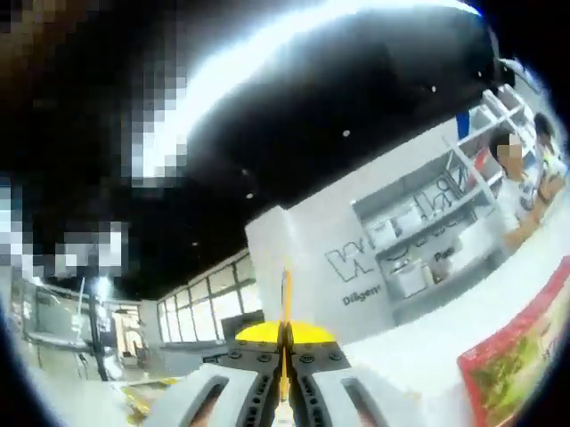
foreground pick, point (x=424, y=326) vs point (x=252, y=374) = point (x=252, y=374)
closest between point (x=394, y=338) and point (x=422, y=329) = point (x=422, y=329)
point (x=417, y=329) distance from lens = 45 centimetres
